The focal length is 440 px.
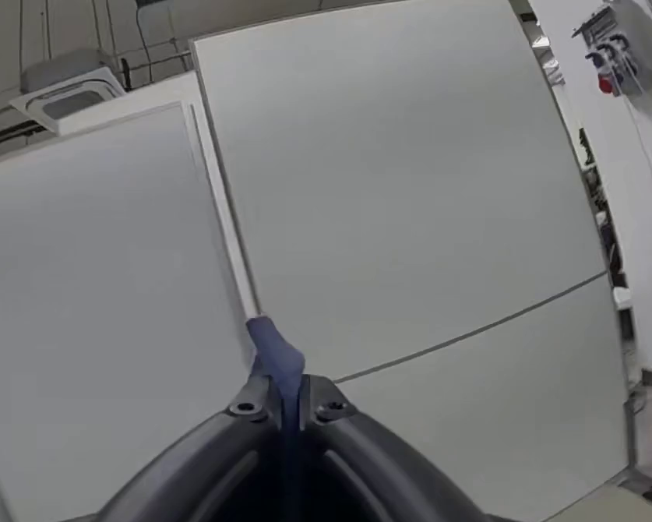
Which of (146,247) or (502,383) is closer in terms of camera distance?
(146,247)

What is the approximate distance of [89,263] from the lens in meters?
1.170

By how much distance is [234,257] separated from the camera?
123.6 cm

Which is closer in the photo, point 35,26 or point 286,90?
point 286,90

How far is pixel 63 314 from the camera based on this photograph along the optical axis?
1153mm

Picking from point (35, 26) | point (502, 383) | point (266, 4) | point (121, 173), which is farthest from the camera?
point (266, 4)

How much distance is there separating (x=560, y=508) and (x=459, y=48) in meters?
1.675

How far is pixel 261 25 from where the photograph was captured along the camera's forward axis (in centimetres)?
124.4

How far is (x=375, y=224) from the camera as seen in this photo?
1.273m

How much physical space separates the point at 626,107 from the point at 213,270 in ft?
6.382

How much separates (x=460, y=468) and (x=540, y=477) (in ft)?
1.112

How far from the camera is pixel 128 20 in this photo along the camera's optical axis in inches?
222.20

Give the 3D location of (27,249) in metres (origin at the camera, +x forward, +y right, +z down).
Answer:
(1.141, -0.896, -0.010)

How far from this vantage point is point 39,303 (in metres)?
1.142

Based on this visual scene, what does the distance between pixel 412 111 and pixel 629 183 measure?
1354 mm

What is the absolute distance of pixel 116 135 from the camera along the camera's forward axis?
1.189 metres

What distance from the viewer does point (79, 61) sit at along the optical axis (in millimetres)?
3440

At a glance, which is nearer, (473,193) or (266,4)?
(473,193)

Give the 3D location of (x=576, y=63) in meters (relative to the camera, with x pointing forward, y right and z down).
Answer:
(1.908, 1.322, -0.962)

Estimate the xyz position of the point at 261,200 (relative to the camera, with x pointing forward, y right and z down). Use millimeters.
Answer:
(1228, -181, -169)

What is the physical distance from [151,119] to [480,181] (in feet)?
3.384

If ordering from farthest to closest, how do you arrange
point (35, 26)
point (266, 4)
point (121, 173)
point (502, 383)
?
point (266, 4) > point (35, 26) > point (502, 383) > point (121, 173)

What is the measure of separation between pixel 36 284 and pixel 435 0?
1616 mm
